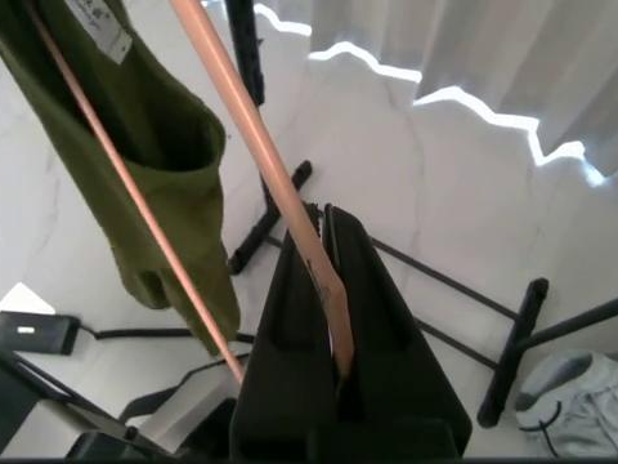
[request] Please report the distance between the lens and point (497, 291). Report lengths in centimetres. Reply in plain English.
[reply] The z-distance from the camera to point (497, 291) is 113 cm.
[request] the depth at point (362, 148) (centimetres)? Reply in plain English.
[reply] The image puts point (362, 148) at a depth of 132 cm.
[request] Measure point (497, 291) to point (94, 303), straight line. Report lengths in centimetres. Reply in plain English.
[reply] Going straight from point (497, 291) to point (94, 303) covers 108 cm.
[request] Are the camera and point (94, 303) more than 87 cm apart? Return a boolean.
[reply] true
[request] Range to point (434, 289) (centimetres)? Reply in plain English.
[reply] The distance from the camera to point (434, 289) is 112 cm.
[request] please estimate depth for point (577, 112)
Report lengths in centimetres. Reply in plain English.
[reply] Point (577, 112) lies at roughly 116 cm from the camera.
[request] How far off is point (586, 125) from whoever took this picture (centimetres)? Reply in plain English.
[reply] The camera is separated from point (586, 125) by 119 cm.
